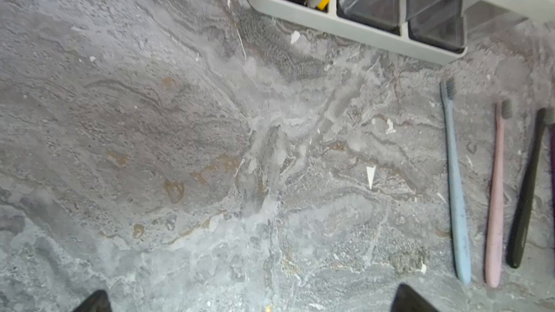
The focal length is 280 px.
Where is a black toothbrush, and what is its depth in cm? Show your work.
Position in the image: (518, 233)
Opposite edges: (511, 267), (547, 107)
Apparent span = sqrt((547 - 511)**2 + (267 - 107)**2) = 164 px
Physical span ~ 18.2 cm
Distance from the camera = focal length * physical span / apparent span = 280 * 18.2 / 164 = 31.1 cm
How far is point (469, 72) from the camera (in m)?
0.308
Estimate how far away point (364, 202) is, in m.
0.245
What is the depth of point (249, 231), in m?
0.212
